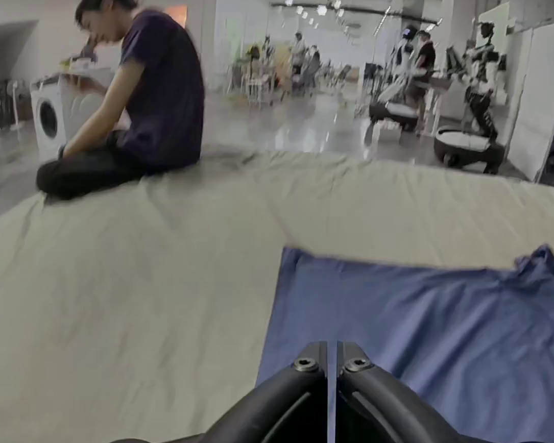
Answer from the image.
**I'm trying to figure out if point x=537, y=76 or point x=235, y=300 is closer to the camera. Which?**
Point x=235, y=300

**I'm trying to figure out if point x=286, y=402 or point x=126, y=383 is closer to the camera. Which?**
Point x=286, y=402

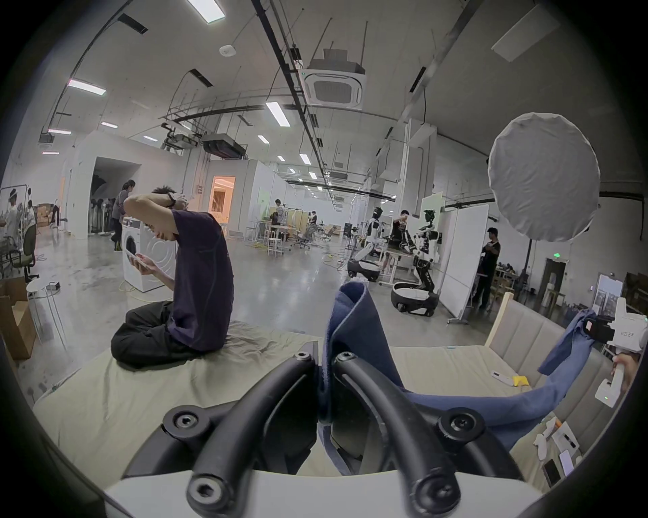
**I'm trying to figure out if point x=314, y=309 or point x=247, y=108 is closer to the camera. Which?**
Point x=314, y=309

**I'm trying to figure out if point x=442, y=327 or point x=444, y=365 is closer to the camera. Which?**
Point x=444, y=365

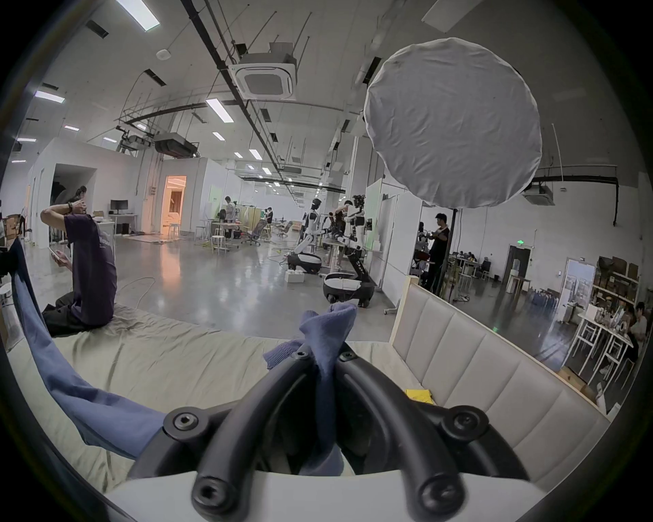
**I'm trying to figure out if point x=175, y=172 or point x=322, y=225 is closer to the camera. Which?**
Point x=322, y=225

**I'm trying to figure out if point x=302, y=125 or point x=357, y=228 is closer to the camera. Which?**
Point x=357, y=228

